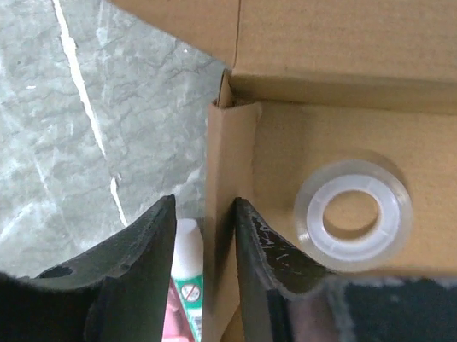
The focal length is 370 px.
### Relative to the tape roll, does the gripper go away from or toward it when sliding slightly left in the camera's view?
away from

### After turning this image 90 degrees to the right, is the tape roll in the bottom or top half?
bottom

### Which vertical edge of the picture, right or left, is furthest from the paper box at (403, 56)?
left

